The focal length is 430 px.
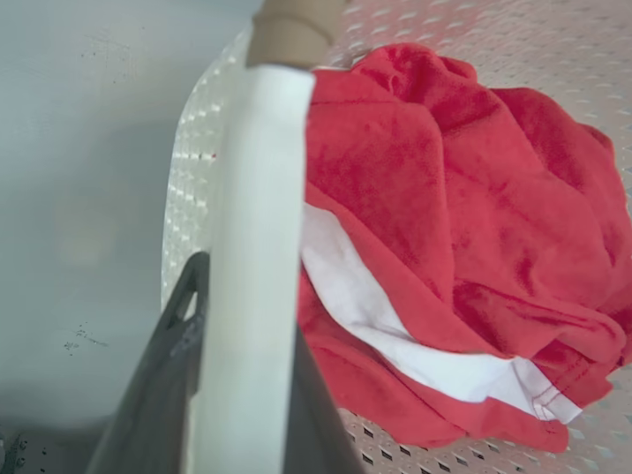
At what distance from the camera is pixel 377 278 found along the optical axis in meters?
0.166

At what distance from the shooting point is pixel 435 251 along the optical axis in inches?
6.64

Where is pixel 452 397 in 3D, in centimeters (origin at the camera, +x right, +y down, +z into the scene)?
(5.3, 6.4, 18.2)

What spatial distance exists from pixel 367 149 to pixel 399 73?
0.043m

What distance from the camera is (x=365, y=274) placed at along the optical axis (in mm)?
167

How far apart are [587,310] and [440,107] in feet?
0.334

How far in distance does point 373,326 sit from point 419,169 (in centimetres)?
6.1

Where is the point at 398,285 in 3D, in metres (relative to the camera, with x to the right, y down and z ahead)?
(0.029, 0.018, 0.165)

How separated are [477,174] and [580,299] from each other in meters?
0.067

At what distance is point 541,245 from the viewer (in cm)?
18.6

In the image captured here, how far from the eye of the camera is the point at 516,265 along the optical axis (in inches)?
7.32

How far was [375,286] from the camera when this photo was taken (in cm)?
16.8

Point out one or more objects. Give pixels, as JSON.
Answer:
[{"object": "white side handle", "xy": [252, 179]}]

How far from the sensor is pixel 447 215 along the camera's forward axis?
0.559 ft

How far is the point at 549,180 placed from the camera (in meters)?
0.189
